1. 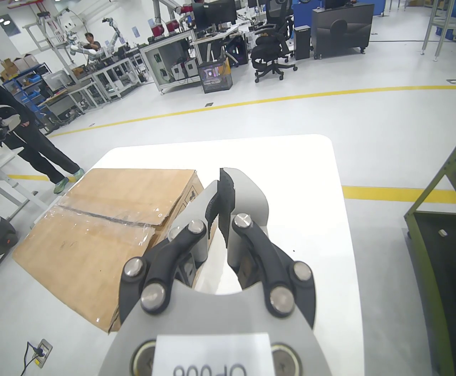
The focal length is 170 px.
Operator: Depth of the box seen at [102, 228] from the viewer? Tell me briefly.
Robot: Estimated at 0.27 metres.
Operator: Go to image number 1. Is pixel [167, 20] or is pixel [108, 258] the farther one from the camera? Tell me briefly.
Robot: Farther: pixel [167, 20]
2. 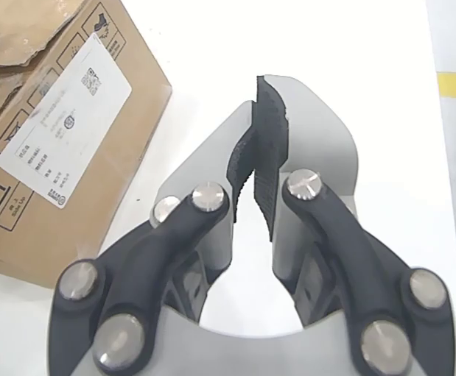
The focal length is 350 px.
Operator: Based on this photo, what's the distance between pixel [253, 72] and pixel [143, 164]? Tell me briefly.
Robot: Approximately 0.17 metres.
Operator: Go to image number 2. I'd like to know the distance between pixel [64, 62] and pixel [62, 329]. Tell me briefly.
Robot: approx 0.26 metres
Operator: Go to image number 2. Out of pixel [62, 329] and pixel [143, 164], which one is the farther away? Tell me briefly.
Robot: Pixel [143, 164] is further away.
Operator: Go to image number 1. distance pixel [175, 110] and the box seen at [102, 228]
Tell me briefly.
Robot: Roughly 2.78 metres.
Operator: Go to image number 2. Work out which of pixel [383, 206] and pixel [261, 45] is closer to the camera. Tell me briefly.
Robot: I'd say pixel [383, 206].
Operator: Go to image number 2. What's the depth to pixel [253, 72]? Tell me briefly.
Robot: It's about 0.42 metres away.
